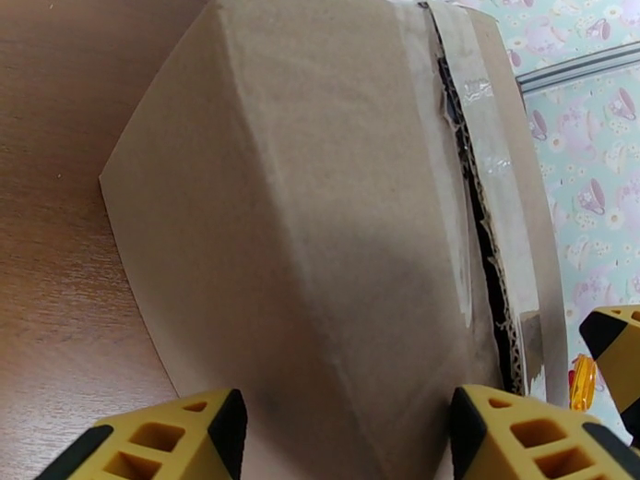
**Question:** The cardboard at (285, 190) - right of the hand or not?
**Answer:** no

